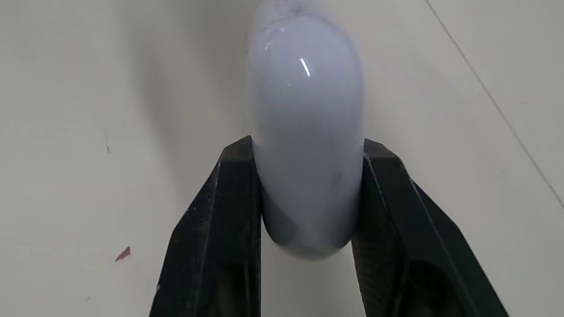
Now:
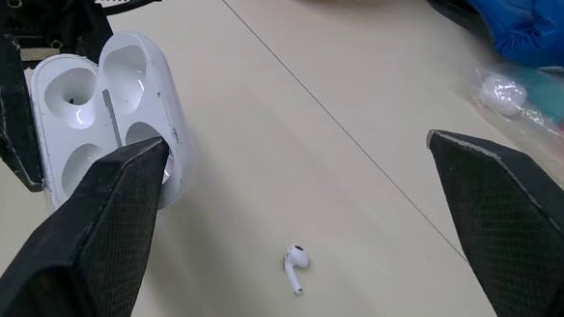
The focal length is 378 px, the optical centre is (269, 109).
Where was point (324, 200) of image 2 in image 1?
[386, 83]
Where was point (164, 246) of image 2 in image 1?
[166, 97]
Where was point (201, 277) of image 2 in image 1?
[210, 146]
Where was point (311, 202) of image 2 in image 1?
[369, 82]
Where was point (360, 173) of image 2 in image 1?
[438, 60]
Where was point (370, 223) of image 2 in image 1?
[440, 125]
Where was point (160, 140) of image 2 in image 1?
on the gripper
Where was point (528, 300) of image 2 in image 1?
on the gripper
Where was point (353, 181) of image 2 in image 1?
[428, 68]
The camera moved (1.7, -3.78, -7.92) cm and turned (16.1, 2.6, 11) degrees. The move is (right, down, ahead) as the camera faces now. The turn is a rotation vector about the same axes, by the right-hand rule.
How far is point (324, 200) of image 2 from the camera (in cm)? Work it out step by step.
In image 1: (386, 83)
Lens distortion: small
Corrected for the turn = (386, 83) rotated by (-16.1, -2.6, -11) degrees = (372, 169)
Parallax in x = 372 - 324 = 48 px
Pixels from centre = 372 - 269 = 103 px
Depth = (focal length · move right - pixels from centre · move ahead) / parallax = (378 · 1.7 - 103 · (-7.92)) / 48 = (642.6 - (-815.76)) / 48 = 1458.36 / 48 = 30.4 cm
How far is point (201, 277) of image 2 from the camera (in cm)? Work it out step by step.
In image 1: (210, 146)
Lens distortion: small
Corrected for the turn = (210, 146) rotated by (-16.1, -2.6, -11) degrees = (207, 273)
Parallax in x = 207 - 201 = 6 px, too small to triangulate
Depth ≈ 24.6 cm
